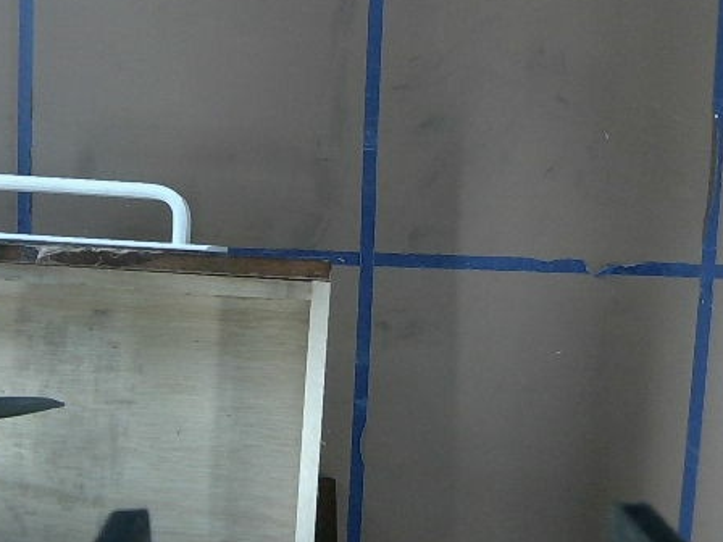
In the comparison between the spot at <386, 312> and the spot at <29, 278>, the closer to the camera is the spot at <29, 278>.
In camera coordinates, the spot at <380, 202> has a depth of 52.4 cm.
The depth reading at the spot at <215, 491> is 41.1 cm.
